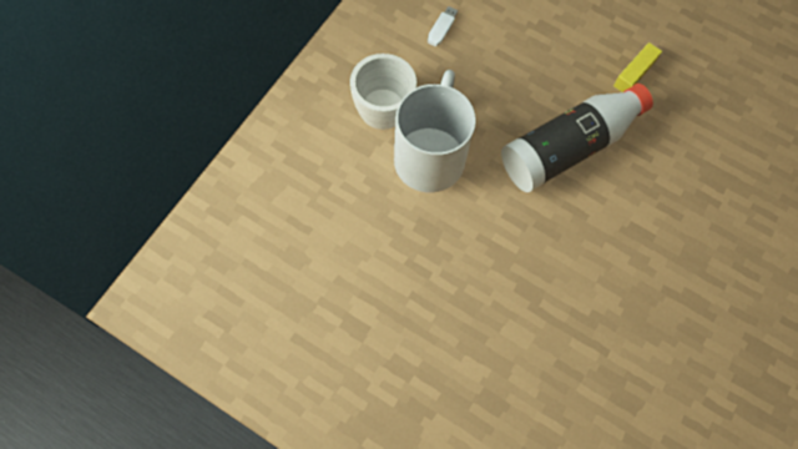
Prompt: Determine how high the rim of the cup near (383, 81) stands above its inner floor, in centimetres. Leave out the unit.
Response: 4.8

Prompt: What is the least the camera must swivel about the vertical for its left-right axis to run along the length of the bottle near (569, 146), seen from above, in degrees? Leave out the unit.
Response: 32

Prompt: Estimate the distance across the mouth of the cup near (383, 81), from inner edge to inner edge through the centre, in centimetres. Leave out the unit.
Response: 5.5

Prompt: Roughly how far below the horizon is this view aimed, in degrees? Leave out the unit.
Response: 69

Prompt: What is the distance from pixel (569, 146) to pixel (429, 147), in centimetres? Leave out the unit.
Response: 13.9

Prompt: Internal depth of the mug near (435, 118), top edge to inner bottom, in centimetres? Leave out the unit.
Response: 8.3

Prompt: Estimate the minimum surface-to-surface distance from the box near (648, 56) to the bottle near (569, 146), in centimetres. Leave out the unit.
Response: 0.5

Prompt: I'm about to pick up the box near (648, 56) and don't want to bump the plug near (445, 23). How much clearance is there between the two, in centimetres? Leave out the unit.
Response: 18.5

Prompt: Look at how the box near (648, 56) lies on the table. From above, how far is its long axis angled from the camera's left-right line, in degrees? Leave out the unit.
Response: 49

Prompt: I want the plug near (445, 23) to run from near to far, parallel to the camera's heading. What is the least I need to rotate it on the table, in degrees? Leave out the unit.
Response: 24

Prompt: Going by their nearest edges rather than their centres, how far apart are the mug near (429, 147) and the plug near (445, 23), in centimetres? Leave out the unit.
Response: 7.3

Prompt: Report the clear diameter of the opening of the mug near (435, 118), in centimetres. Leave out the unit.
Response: 6.9

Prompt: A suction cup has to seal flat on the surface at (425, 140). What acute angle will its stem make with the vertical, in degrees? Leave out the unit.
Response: 0

